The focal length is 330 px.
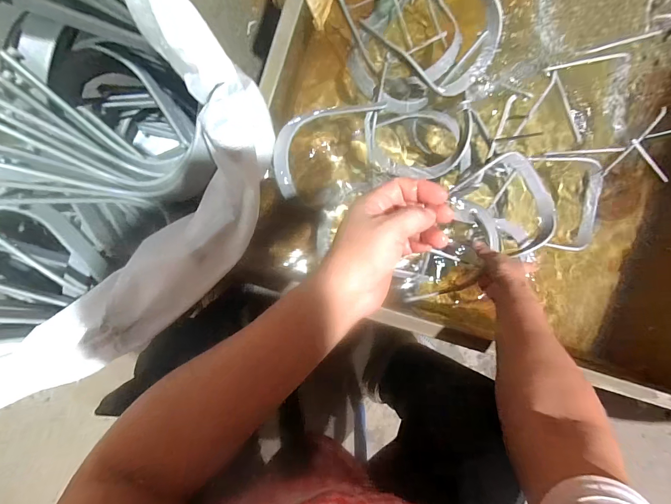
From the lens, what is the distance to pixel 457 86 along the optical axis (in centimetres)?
56.0

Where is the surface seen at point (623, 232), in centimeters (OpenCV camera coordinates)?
(57.1, -3.9, 65.0)

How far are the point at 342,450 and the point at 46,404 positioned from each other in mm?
653

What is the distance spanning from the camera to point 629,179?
61.1 cm

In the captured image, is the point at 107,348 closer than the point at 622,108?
Yes

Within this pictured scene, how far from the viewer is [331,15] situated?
59.1cm

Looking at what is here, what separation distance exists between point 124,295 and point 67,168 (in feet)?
0.557

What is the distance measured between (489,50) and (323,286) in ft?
1.757

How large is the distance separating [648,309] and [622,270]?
83 millimetres

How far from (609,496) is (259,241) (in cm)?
46.0

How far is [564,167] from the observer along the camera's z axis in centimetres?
64.5

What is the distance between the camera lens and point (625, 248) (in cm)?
65.5

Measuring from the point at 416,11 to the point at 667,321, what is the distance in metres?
0.734

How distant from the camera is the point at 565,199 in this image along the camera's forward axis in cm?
66.1

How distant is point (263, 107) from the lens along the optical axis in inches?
13.72

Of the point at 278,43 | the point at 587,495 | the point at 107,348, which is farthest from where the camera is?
the point at 278,43

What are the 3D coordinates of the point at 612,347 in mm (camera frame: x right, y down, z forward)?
(565, 195, 668)

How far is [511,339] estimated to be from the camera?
0.383 metres

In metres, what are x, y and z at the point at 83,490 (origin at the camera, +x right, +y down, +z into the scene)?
(-0.156, 0.148, 0.203)

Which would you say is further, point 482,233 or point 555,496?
point 482,233

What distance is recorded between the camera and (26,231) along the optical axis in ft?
1.340

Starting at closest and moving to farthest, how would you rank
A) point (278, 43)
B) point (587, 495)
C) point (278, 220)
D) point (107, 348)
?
point (587, 495) < point (107, 348) < point (278, 43) < point (278, 220)
